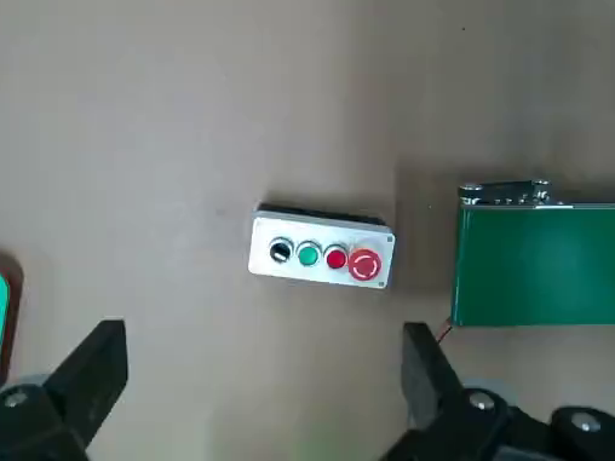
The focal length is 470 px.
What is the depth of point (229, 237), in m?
0.628
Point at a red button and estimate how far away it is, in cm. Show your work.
Position in the image: (365, 260)
Endpoints: (349, 264), (380, 264)
Size in pixels = 380 - 349 = 31 px
Real size ≈ 3.7 cm
Distance from the camera = focal length * real size / size in pixels = 470 * 3.7 / 31 = 56.1 cm
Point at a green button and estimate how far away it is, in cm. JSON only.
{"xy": [308, 255], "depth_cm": 55.4}
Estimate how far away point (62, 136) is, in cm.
60.0
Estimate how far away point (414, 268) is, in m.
0.639
